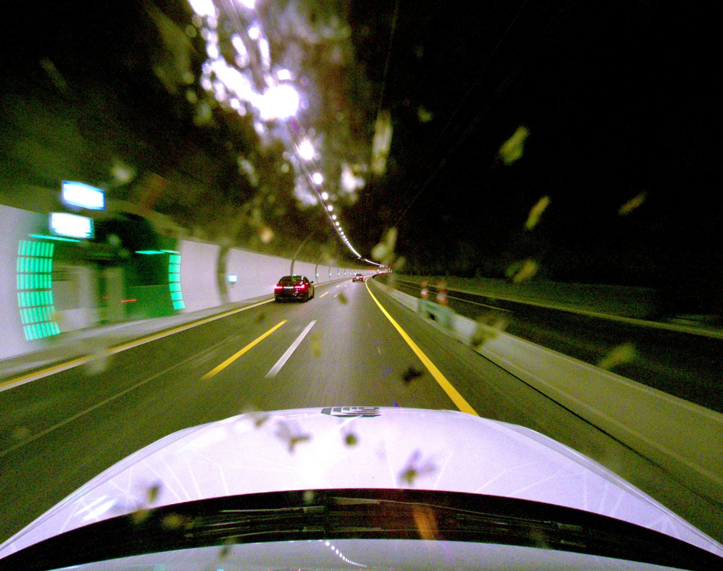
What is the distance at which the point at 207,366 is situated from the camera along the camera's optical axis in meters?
6.07

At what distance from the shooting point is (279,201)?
21.6 m

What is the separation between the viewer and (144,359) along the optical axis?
6.51 metres

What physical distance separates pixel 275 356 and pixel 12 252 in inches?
231

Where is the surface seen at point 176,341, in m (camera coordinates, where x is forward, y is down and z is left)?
(8.20, 1.28, 4.33)

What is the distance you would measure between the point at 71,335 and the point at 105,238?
3331 mm

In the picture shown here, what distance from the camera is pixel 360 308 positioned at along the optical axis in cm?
1558

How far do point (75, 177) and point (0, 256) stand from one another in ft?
7.37

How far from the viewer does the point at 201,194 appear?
13375mm

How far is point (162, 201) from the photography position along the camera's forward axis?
11494mm

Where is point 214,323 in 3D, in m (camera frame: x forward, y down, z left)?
(11.28, 1.20, 4.72)

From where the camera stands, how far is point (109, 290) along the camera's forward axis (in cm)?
1162

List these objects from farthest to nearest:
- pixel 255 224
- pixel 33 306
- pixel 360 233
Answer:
pixel 360 233, pixel 255 224, pixel 33 306

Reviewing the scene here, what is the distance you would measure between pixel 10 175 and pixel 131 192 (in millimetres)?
3402

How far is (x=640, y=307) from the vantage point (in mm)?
12464

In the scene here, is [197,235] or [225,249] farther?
[225,249]

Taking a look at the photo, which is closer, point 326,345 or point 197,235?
point 326,345

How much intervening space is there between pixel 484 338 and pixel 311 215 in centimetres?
2635

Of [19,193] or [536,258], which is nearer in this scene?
[19,193]

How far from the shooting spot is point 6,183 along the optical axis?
253 inches

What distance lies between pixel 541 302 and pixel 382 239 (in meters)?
51.9

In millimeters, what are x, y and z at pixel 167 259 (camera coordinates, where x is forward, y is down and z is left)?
(13115, -983, 7322)

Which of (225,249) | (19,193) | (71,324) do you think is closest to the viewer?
(19,193)
